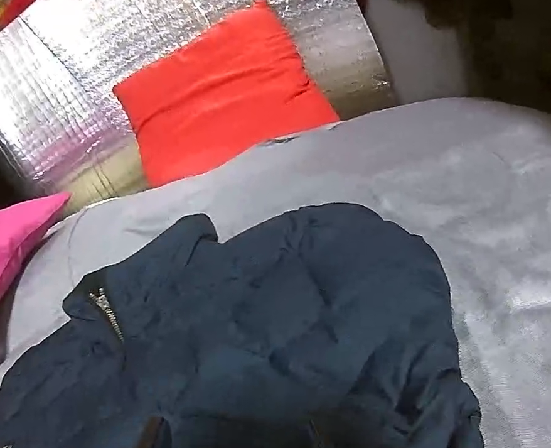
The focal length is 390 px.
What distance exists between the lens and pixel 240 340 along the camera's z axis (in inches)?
9.85

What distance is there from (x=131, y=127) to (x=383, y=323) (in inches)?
35.11

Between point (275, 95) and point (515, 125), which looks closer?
point (515, 125)

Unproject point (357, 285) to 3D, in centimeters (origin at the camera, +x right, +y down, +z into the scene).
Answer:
(4.9, 3.5, 22.6)

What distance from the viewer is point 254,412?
0.20 metres

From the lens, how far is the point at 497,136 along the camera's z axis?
0.42 m

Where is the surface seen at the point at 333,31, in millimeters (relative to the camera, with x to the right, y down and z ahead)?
(145, -467, 839)

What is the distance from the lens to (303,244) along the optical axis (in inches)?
12.08

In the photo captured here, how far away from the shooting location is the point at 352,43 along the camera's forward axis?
85.2cm

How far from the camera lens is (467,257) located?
27.2 centimetres

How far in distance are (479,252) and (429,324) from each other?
0.423 ft

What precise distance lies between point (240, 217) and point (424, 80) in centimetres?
72.4

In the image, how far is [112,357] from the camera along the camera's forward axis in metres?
0.33

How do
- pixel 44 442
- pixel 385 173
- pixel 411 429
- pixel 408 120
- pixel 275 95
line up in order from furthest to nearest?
pixel 275 95
pixel 408 120
pixel 385 173
pixel 44 442
pixel 411 429

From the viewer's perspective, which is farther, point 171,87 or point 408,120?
point 171,87

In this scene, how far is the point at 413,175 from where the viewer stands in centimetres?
40.9

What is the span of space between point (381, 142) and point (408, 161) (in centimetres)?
8.5

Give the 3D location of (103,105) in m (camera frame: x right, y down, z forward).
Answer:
(-0.414, -0.322, 0.884)

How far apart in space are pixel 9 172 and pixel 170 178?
1.836 feet

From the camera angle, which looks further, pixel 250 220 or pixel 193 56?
pixel 193 56

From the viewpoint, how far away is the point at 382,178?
0.43 m

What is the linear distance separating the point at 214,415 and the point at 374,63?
892 mm

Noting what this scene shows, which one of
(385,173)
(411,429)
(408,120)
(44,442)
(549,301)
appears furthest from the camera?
(408,120)
